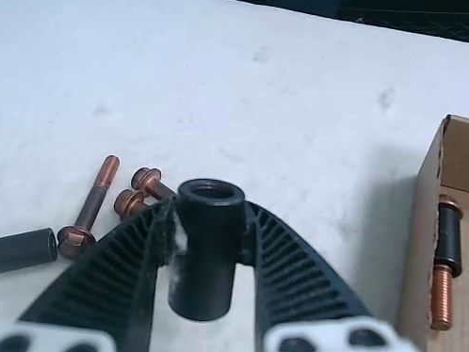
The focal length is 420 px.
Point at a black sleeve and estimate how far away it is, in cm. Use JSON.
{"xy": [205, 245], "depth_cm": 12.4}
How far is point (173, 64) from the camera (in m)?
0.368
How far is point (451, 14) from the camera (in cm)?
66.4
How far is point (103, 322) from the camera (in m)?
0.085
